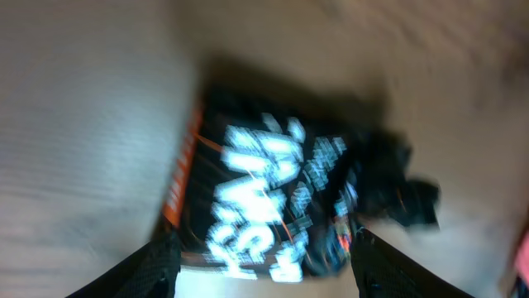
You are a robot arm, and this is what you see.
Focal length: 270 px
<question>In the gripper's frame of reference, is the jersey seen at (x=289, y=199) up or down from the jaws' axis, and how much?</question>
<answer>down: 54 millimeters</answer>
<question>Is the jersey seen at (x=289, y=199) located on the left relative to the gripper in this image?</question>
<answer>nope</answer>
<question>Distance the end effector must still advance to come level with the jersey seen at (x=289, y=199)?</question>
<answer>99 millimeters</answer>
